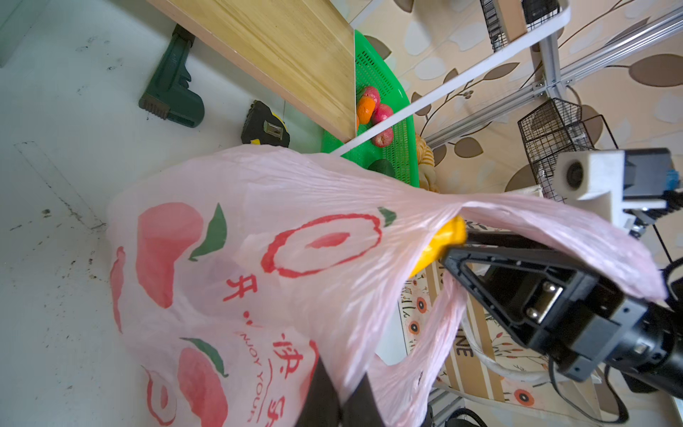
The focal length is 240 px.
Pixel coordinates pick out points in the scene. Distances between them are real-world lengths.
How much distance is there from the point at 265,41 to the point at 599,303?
0.32 meters

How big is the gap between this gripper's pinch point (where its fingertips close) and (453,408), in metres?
0.62

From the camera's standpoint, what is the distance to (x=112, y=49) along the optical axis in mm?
270

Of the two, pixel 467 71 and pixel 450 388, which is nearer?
pixel 467 71

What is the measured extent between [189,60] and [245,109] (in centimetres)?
8.8

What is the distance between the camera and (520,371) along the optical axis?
0.41 meters

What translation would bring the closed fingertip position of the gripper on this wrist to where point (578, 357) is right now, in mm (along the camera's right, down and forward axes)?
(145, 30, 50)

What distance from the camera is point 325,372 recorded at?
7.2cm

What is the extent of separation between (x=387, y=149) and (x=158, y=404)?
2.031 feet

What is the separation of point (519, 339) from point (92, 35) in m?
0.49

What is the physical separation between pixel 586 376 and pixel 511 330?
0.136ft

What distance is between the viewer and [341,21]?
34.2 centimetres

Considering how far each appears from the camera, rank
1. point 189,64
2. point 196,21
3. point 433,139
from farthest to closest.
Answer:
point 433,139, point 189,64, point 196,21

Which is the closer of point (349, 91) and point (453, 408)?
point (349, 91)

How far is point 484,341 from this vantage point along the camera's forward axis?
1.467 ft

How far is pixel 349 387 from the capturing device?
0.219 ft

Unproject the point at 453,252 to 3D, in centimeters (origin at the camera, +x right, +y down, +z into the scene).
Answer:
(8.2, 2.6, 17.4)

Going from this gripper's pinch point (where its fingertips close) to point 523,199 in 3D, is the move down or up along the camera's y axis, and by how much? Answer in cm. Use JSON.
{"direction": "up", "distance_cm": 5.9}

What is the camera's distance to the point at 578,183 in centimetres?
17.3

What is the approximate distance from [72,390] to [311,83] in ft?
1.08

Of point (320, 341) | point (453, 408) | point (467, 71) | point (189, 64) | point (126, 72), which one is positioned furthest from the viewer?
point (453, 408)

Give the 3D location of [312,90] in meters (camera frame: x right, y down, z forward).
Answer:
(-0.030, -0.122, 0.252)

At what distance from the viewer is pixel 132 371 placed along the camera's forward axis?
0.716ft

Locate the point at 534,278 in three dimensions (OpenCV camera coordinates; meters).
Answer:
(0.132, 0.041, 0.162)

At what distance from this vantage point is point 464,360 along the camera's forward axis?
464 millimetres

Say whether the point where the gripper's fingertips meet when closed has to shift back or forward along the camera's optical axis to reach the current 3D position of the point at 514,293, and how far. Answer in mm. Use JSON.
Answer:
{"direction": "forward", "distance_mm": 83}

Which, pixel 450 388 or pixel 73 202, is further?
pixel 450 388
